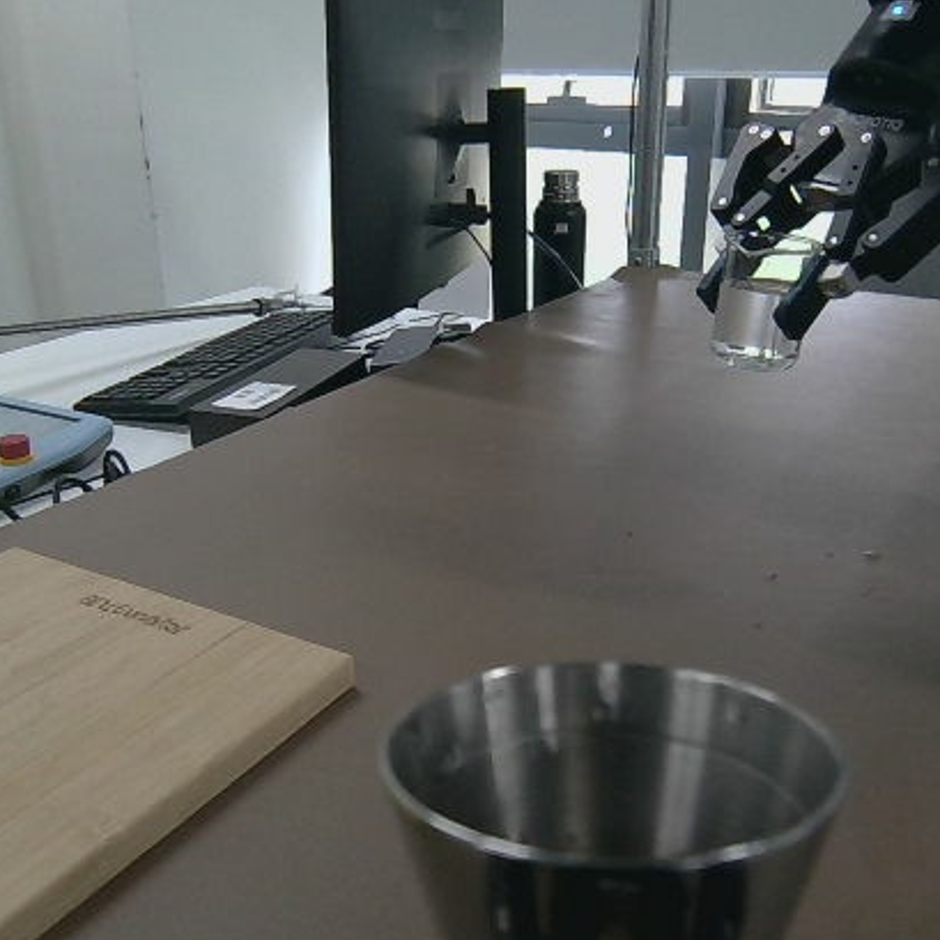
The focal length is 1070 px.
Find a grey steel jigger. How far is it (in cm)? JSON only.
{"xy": [619, 821], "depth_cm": 14.5}
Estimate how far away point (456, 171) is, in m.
1.182
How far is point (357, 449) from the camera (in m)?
0.803
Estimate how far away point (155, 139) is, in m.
2.259
